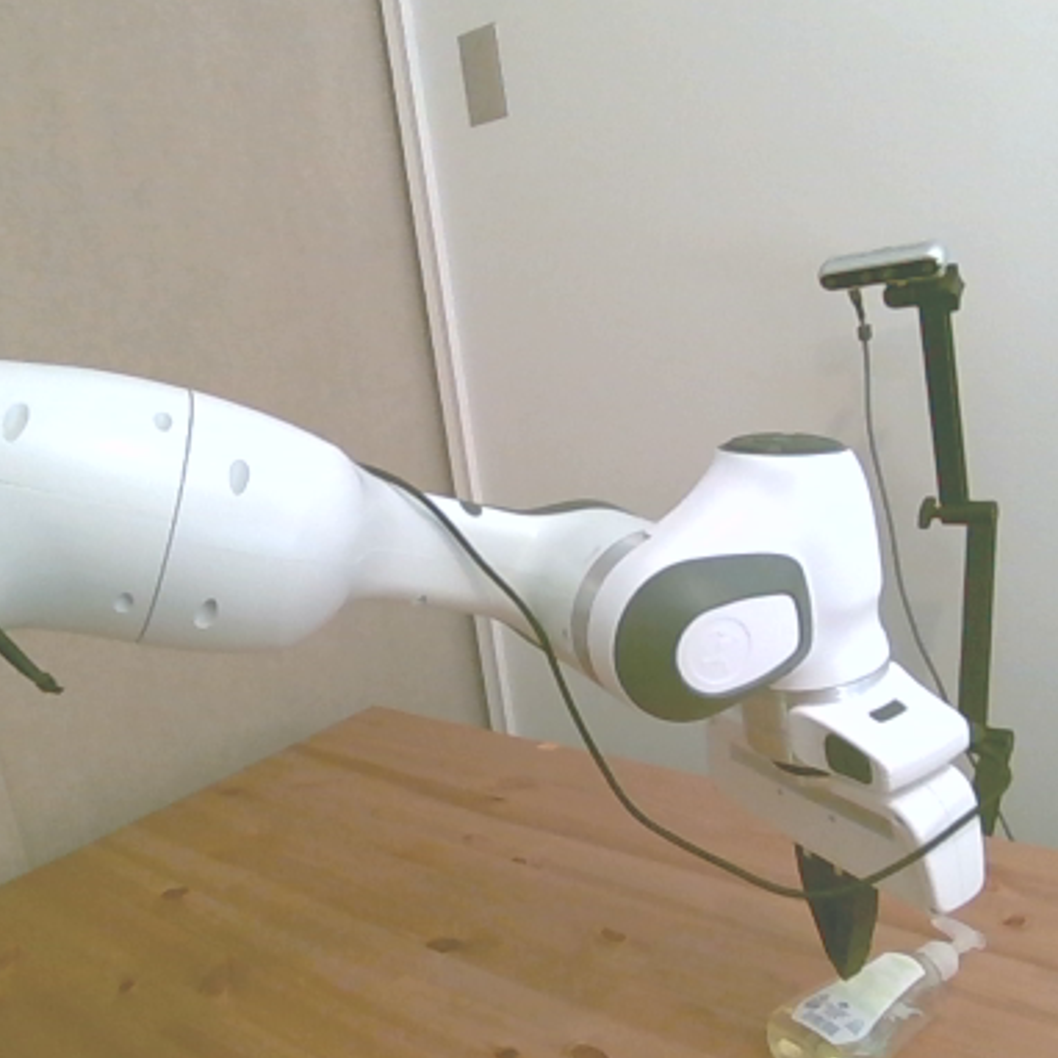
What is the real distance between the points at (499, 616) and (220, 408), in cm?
23.6
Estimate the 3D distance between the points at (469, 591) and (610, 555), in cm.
8.8
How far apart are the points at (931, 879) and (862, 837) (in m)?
0.051
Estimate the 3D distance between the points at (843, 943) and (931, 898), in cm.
11.8
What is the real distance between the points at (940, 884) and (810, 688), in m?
0.119
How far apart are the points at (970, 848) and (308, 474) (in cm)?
38.7
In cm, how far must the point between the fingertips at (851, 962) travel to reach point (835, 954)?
1.7
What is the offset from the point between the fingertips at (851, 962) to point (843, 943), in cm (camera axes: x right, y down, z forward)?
-1.1, -1.9, -2.0
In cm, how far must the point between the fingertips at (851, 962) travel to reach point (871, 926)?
3.5
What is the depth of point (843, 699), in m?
0.581
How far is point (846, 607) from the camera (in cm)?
56.7
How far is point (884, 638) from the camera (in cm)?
59.5
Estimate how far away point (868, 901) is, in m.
0.660
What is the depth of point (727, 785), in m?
0.715
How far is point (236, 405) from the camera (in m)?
0.440
